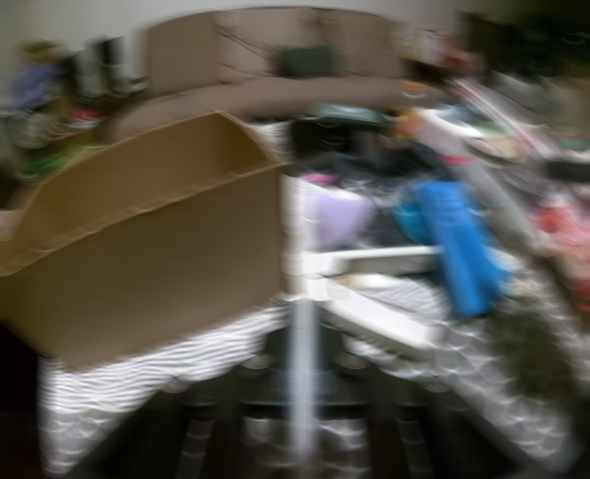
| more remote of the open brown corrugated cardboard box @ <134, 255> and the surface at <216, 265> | surface at <216, 265> |
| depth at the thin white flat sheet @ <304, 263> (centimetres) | 14 |
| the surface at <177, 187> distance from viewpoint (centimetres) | 33 |
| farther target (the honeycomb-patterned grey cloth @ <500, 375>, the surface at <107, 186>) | surface at <107, 186> |
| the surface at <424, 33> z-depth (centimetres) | 151 |
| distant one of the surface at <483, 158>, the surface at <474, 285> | surface at <483, 158> |
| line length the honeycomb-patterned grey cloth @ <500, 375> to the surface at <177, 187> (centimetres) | 45 |
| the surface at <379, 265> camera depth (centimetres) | 27 |
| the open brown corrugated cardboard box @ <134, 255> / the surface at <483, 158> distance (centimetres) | 52 |
